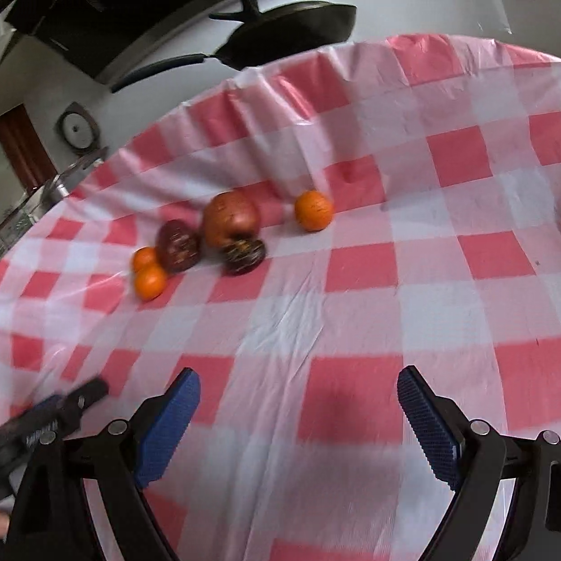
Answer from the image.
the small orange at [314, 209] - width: 0.040 m
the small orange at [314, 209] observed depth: 0.255 m
